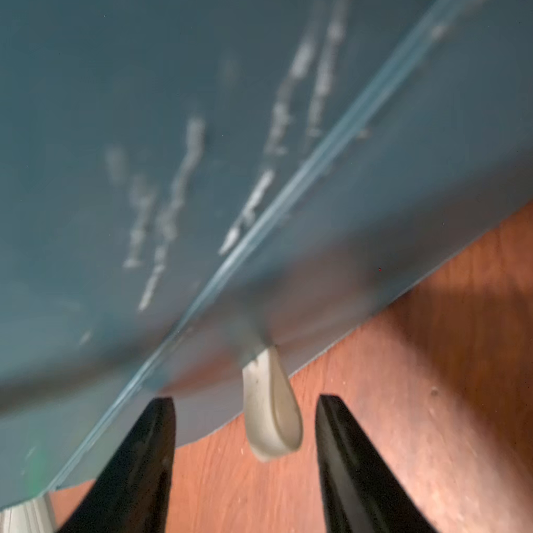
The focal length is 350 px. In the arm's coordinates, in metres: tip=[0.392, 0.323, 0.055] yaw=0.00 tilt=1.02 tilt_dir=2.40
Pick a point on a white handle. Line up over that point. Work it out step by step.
White handle: at (273, 416)
Spot straight below the gripper: (254, 422)
Error right in the image ≈ 0.007 m
Error up in the image ≈ 0.003 m
Image right, in the arm's axes = (cos(yaw), sin(yaw)) = (cos(0.00), sin(0.00)) = (1.000, 0.000)
Image up, in the arm's axes = (-sin(yaw), cos(yaw)) = (0.000, 1.000)
Move = error right * image right + error up * image up = 0.007 * (1.000, 0.000) + 0.003 * (0.000, 1.000) = (0.007, 0.003) m
Target = tip + move = (0.392, 0.323) + (0.007, 0.003) = (0.399, 0.326) m
Length of the move = sqrt(0.007^2 + 0.003^2) = 0.008 m
Lined up to begin with (within 0.02 m)? 0.008 < 0.02, so yes
